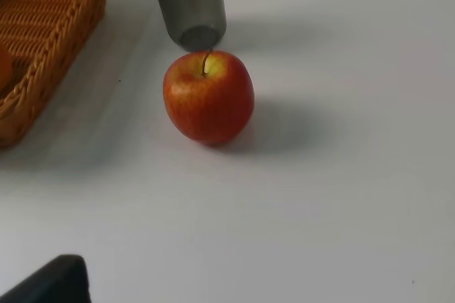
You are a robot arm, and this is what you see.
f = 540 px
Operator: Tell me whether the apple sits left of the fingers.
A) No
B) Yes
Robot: B
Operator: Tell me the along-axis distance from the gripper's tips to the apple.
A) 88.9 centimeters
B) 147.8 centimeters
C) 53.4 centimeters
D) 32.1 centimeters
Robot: D
